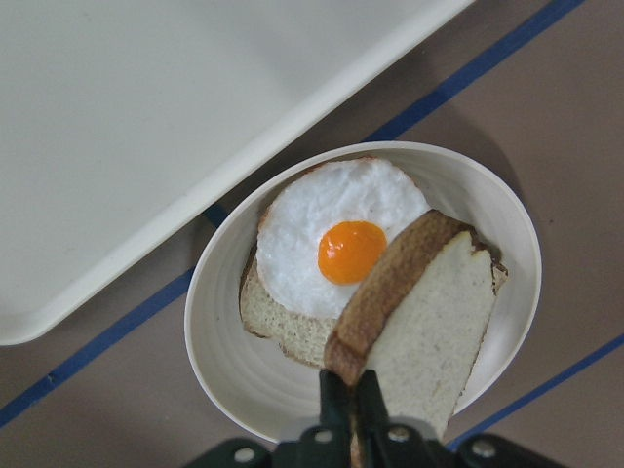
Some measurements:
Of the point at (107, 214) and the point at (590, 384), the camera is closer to the point at (107, 214).
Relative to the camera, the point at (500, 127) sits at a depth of 24.1 cm.
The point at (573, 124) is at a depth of 24.8 cm.
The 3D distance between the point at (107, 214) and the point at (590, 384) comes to 35.7 cm.
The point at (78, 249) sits 23.0 cm from the camera.
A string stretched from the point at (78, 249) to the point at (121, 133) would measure 6.5 cm.
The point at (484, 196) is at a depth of 23.6 cm.
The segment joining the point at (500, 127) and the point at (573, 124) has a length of 4.4 cm.
